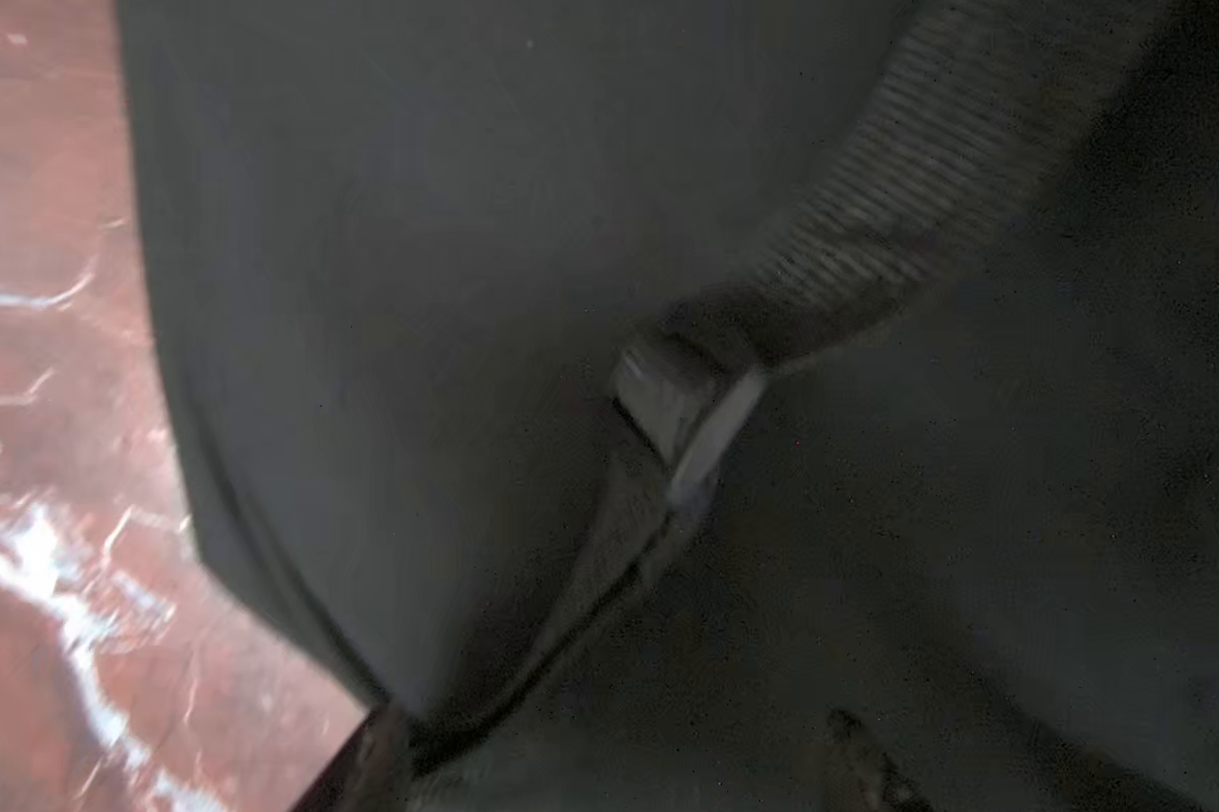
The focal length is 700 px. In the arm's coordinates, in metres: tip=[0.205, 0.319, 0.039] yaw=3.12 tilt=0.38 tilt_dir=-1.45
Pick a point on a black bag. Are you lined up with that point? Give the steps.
Black bag: pixel (599, 95)
Where the gripper would land: (617, 635)
Error right in the image ~ -0.003 m
Error up in the image ~ 0.085 m
Image right, in the arm's axes = (cos(yaw), sin(yaw)) = (cos(3.12), sin(3.12)) = (-1.000, 0.022)
Image up, in the arm's axes = (-sin(yaw), cos(yaw)) = (-0.022, -1.000)
Move = error right * image right + error up * image up = -0.003 * (-1.000, 0.022) + 0.085 * (-0.022, -1.000) = (0.001, -0.085) m
Target = tip + move = (0.205, 0.319) + (0.001, -0.085) = (0.206, 0.234) m
Distance to move = sqrt(0.001**2 + (-0.085)**2) = 0.085 m
Lined up (within 0.02 m)? 0.085 >= 0.02, so no
